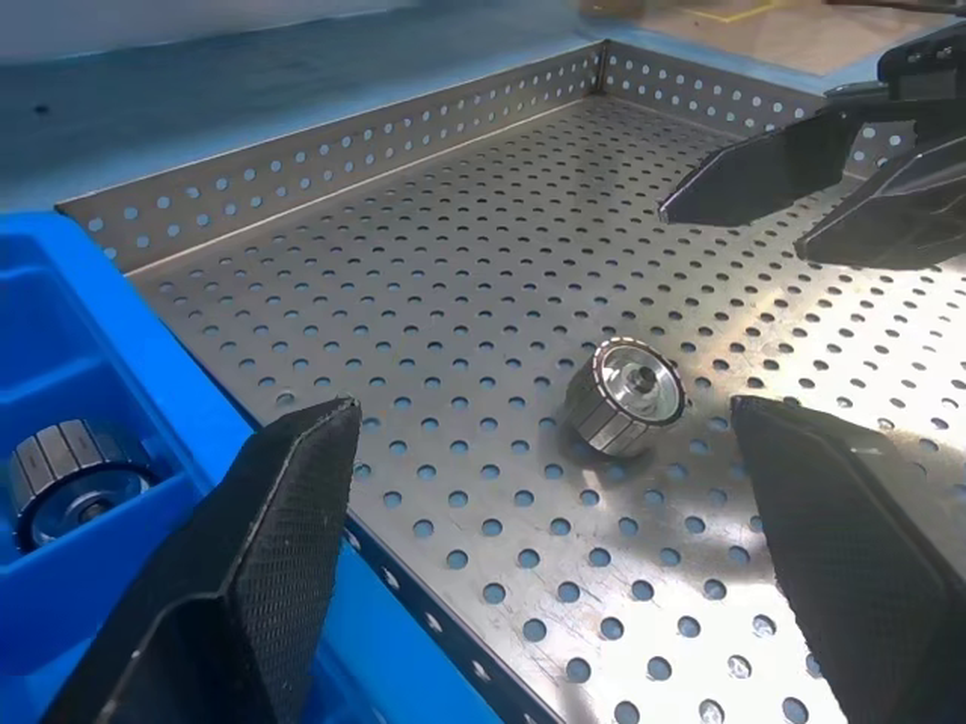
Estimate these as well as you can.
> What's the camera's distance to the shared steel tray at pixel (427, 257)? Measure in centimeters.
29.5 cm.
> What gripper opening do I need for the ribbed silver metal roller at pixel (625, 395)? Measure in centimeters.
Something like 4.1 cm.
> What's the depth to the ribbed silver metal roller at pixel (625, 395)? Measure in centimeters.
The camera is 19.9 cm from the ribbed silver metal roller at pixel (625, 395).
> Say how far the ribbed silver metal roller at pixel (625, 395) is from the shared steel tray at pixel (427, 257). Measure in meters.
0.138 m or so.
